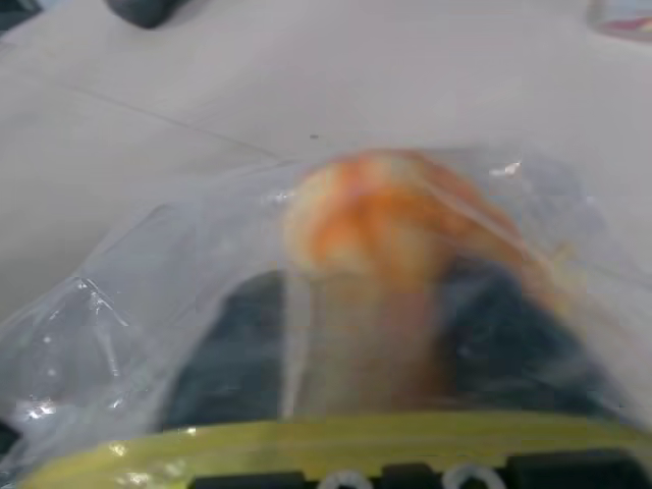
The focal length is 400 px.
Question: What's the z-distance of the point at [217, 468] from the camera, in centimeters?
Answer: I'd estimate 7.8 cm.

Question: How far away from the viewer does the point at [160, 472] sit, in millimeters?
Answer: Estimated at 83 mm.

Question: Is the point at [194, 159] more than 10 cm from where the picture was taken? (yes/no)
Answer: yes

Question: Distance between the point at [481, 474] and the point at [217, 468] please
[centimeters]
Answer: roughly 4.8 cm

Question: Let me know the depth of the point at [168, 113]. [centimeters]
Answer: The depth is 32.3 cm.

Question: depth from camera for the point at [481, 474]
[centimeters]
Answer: About 6.3 cm from the camera.

